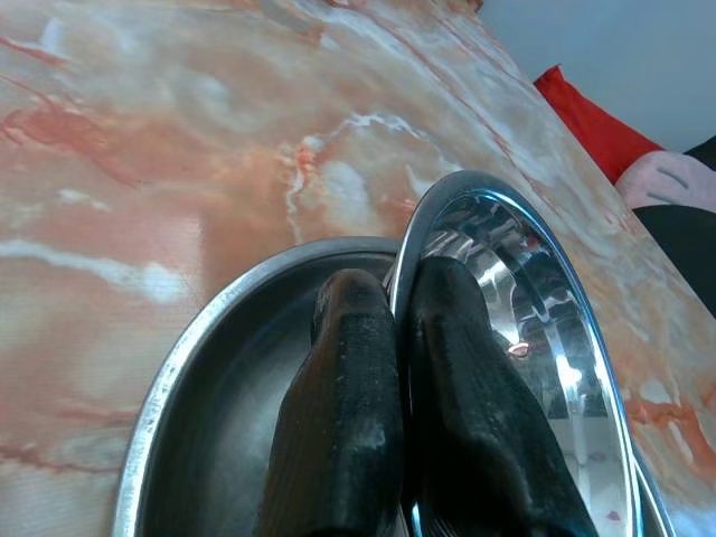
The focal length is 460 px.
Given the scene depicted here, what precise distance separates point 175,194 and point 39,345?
0.265 feet

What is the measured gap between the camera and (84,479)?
11.7cm

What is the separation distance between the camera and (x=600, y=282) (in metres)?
0.34

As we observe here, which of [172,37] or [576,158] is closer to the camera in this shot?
[172,37]

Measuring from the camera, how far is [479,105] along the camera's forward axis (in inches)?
17.40

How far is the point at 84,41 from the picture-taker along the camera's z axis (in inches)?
8.63

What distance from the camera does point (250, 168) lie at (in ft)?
0.73

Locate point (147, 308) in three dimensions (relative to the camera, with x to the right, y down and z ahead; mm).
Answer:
(-73, 14, 153)

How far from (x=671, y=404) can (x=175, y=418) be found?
11.95 inches

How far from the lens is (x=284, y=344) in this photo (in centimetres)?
15.6

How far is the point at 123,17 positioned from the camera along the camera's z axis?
246mm

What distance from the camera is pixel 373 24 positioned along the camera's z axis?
433 mm

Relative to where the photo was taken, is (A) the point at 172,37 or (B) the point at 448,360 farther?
(A) the point at 172,37

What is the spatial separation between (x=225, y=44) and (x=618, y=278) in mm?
337

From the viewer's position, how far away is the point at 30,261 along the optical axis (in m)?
0.14

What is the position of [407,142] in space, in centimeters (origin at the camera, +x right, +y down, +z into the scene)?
(3.2, -8.8, 31.7)

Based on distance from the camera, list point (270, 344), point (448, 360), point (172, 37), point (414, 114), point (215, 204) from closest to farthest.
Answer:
point (448, 360) → point (270, 344) → point (215, 204) → point (172, 37) → point (414, 114)

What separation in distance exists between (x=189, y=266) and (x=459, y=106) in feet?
1.05

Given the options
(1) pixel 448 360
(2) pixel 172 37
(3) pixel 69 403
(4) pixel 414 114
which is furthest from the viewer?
(4) pixel 414 114

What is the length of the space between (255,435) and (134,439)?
1.45 inches

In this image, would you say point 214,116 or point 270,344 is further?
point 214,116

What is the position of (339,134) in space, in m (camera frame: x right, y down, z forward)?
(-0.014, -0.082, 0.279)

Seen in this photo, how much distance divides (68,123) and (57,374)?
4.38 inches
